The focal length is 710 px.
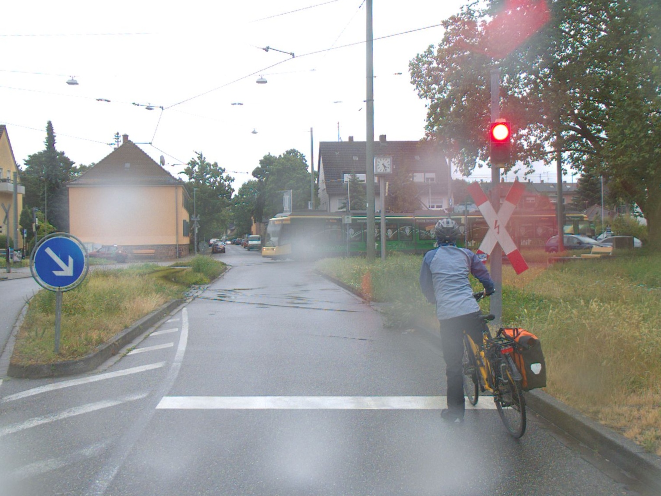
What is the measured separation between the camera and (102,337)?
918 centimetres

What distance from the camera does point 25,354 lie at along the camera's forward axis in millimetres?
8243

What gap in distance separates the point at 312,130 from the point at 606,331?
63765 mm

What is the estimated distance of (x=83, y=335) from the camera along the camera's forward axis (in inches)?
396

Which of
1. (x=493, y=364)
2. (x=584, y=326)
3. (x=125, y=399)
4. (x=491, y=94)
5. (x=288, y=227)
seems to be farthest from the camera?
(x=288, y=227)

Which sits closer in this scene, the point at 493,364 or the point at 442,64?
the point at 493,364

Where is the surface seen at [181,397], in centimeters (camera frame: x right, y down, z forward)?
(-183, 175, 868)

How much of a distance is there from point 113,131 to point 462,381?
5145mm

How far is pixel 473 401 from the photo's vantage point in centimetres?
551

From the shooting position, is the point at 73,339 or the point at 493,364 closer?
the point at 493,364

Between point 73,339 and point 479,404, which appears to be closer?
point 479,404

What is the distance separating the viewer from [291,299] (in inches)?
692

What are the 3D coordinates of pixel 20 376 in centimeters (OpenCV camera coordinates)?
(-364, 144, 822)

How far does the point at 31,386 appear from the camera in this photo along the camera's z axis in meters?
8.22

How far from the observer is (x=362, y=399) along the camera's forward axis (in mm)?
6887

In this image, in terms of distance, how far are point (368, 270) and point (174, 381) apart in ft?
51.3

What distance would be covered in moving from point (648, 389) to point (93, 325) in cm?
766

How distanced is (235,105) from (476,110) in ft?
52.1

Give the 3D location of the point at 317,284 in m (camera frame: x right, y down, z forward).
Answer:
(-0.43, 1.17, 23.81)

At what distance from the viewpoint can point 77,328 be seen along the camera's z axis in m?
10.5

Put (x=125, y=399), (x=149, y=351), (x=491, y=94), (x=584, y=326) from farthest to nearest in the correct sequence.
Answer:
1. (x=491, y=94)
2. (x=149, y=351)
3. (x=125, y=399)
4. (x=584, y=326)

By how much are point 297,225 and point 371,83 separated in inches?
918

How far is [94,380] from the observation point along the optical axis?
7.95 m
